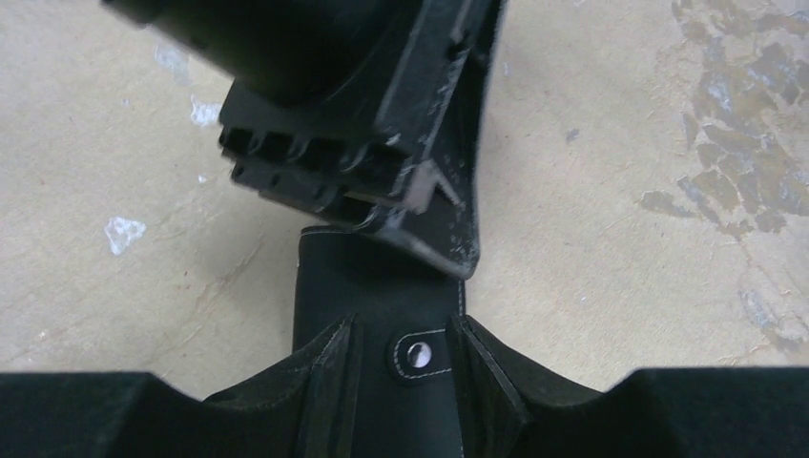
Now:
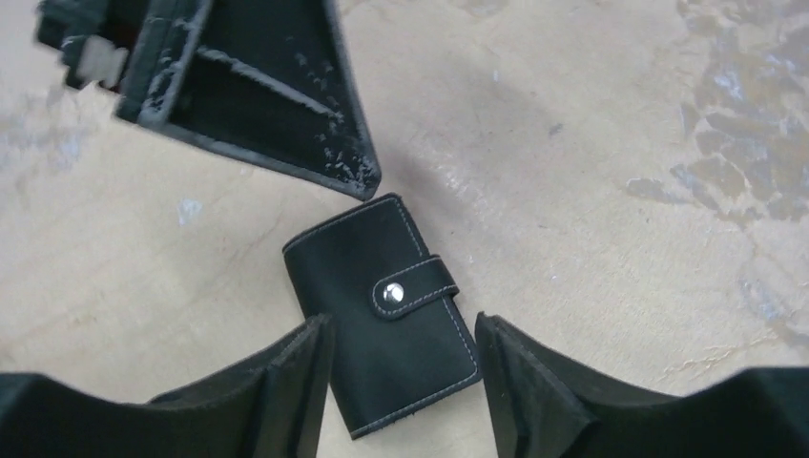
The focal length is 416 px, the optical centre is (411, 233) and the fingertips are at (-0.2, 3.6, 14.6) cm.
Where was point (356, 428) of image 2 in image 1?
out of view
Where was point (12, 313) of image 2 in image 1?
out of view
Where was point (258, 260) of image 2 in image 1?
[238, 299]
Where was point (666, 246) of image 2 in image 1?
[679, 261]
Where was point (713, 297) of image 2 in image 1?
[719, 309]
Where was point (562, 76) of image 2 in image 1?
[573, 76]
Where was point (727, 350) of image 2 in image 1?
[733, 359]
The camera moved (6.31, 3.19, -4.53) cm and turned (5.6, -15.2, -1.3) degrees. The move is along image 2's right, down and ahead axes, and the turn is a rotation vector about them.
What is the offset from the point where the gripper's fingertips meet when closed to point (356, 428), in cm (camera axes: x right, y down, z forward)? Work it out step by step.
In image 1: out of view, so can't triangulate
Depth ~ 18.8 cm
Right of the camera = (x - centre x) * depth / focal length = (356 - 411) * 18.8 / 416 = -2.5 cm
Down from the camera = (y - centre y) * depth / focal length = (428 - 233) * 18.8 / 416 = 8.8 cm
Offset = (right, down, depth) - fingertips = (-2.5, 8.8, 18.8) - (-0.2, 3.6, 14.6) = (-2.3, 5.2, 4.2) cm
Is that point where the fingertips would close? no
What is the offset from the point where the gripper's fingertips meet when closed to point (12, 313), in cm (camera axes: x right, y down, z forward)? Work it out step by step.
In image 1: out of view, so can't triangulate
Depth ~ 25.2 cm
Right of the camera ~ -24.5 cm
Down from the camera ~ 4.9 cm
Offset = (right, down, depth) - fingertips = (-24.5, 4.9, 25.2) - (-0.2, 3.6, 14.6) = (-24.3, 1.3, 10.6) cm
Is that point where the fingertips would close? no
